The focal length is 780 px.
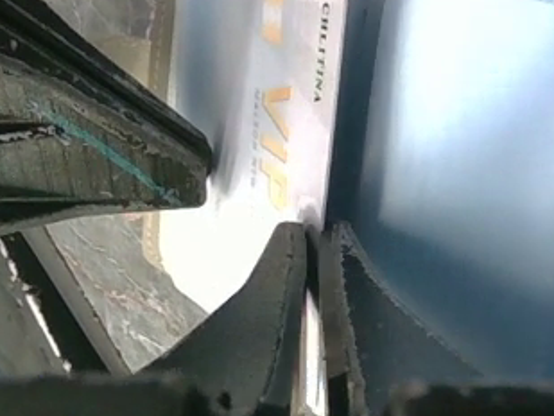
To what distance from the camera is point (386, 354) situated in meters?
0.08

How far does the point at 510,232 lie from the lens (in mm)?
120

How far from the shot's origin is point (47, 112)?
0.531 ft

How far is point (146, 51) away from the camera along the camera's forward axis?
220mm

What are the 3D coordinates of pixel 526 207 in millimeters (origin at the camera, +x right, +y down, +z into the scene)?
(38, 0, 117)

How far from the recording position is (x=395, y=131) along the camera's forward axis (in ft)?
0.45

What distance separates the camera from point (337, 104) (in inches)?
5.54

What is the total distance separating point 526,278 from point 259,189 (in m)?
0.06

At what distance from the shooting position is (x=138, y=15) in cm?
21.9

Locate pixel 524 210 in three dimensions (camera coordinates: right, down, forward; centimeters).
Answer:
(3.8, 0.0, 11.8)

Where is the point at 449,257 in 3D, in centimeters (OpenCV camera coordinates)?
(2.9, 0.8, 13.1)

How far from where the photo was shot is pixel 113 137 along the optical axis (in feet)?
0.54

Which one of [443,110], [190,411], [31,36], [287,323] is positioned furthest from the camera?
[31,36]

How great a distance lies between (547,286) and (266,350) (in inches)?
2.05

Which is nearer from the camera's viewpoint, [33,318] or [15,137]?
[15,137]

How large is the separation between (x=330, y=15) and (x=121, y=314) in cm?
14.8

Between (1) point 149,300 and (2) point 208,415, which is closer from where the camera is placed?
(2) point 208,415

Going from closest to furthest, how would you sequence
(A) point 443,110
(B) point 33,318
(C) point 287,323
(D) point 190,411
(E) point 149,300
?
(D) point 190,411
(C) point 287,323
(A) point 443,110
(E) point 149,300
(B) point 33,318

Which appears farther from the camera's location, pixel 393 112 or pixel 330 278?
pixel 393 112

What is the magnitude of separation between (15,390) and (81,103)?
0.13 metres

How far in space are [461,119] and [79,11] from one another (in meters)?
0.16

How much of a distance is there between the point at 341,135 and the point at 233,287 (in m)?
0.05

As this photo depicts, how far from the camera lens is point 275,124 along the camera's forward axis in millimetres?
156
